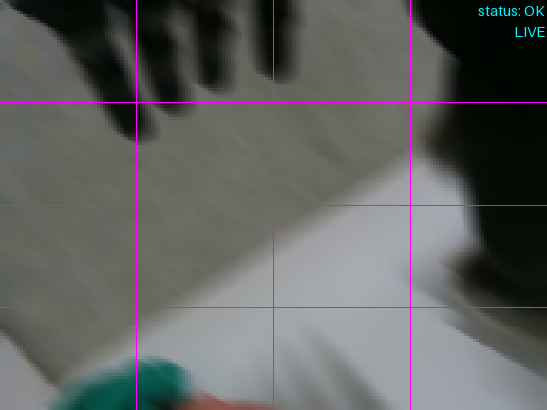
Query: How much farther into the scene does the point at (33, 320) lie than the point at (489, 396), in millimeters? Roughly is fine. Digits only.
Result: 401
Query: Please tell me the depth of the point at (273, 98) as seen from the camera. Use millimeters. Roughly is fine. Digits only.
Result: 672
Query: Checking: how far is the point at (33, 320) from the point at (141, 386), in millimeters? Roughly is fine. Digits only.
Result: 425
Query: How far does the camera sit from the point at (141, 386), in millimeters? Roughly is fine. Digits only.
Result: 299
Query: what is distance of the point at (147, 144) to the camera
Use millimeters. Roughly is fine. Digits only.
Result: 632
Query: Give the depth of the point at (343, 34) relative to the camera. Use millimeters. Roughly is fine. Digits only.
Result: 689
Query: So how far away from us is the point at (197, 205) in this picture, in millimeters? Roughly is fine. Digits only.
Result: 661
